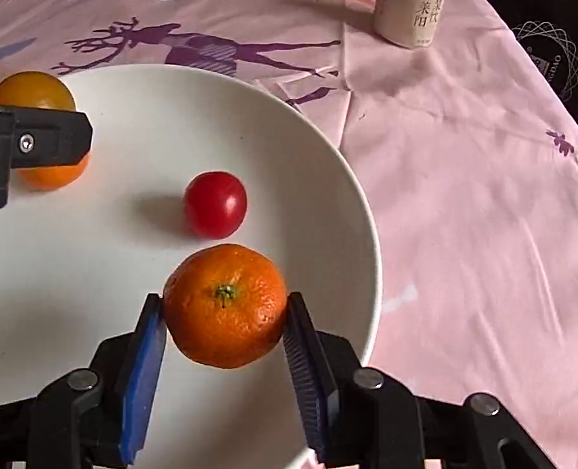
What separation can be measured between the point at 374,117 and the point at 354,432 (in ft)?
0.743

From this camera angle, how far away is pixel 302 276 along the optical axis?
18.3 centimetres

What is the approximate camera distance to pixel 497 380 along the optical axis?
16.9cm

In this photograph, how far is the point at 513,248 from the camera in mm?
215

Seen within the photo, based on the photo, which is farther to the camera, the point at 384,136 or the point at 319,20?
the point at 319,20

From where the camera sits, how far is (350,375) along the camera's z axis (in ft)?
0.268

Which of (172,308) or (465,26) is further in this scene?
(465,26)

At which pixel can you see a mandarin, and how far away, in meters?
(226,304), 0.110 meters

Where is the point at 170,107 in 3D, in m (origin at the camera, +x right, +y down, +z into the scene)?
(-0.071, -0.078, 0.226)

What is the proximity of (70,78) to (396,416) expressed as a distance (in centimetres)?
25.1

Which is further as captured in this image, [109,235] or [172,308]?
[109,235]

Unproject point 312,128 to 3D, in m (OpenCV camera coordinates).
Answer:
(0.013, -0.055, 0.205)

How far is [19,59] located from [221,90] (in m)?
0.216

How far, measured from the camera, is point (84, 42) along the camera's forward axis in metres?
0.289

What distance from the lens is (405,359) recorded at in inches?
6.88

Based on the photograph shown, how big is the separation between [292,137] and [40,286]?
15.3 centimetres

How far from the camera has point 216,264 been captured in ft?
0.380

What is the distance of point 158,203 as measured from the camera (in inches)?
7.91
